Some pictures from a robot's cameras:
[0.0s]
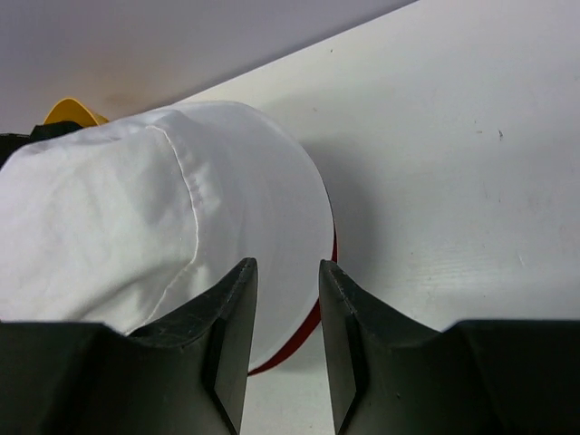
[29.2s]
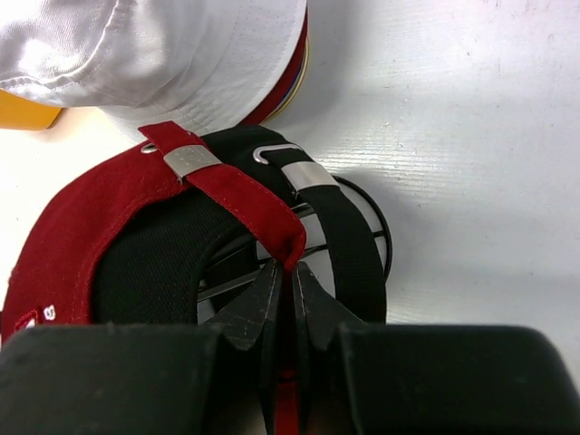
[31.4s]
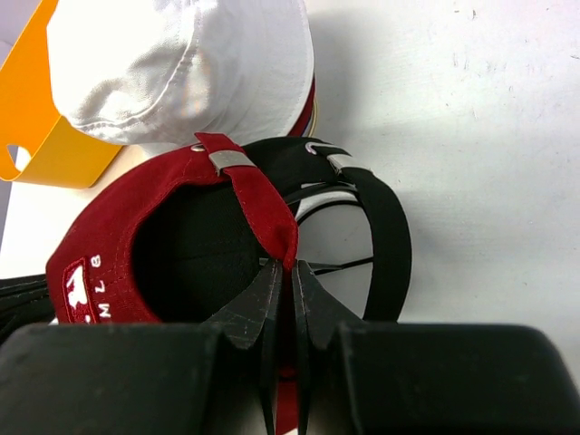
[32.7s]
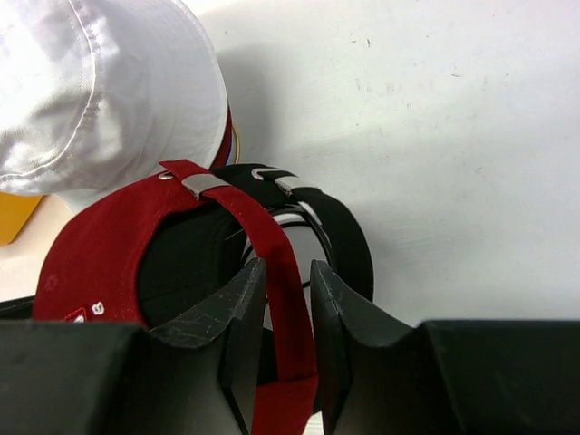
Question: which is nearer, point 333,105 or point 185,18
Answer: point 185,18

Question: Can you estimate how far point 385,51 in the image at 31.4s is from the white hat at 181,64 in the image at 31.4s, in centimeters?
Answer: approximately 25.5 centimetres

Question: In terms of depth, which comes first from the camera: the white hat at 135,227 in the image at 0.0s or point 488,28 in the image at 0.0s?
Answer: the white hat at 135,227 in the image at 0.0s

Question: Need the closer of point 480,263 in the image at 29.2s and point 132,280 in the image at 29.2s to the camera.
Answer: point 132,280 in the image at 29.2s

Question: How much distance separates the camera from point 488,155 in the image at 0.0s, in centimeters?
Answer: approximately 31.3 centimetres

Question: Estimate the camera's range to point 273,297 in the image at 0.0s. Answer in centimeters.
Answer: approximately 23.6 centimetres

